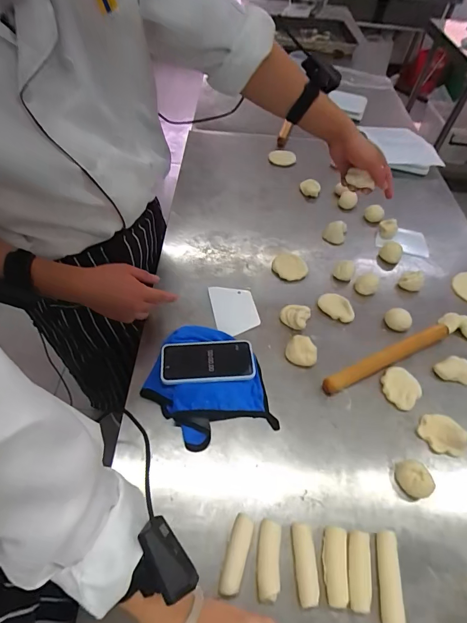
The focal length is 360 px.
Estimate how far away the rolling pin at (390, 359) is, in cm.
65.7
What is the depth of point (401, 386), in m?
0.625
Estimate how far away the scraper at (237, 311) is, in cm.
71.2
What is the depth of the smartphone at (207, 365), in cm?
60.7
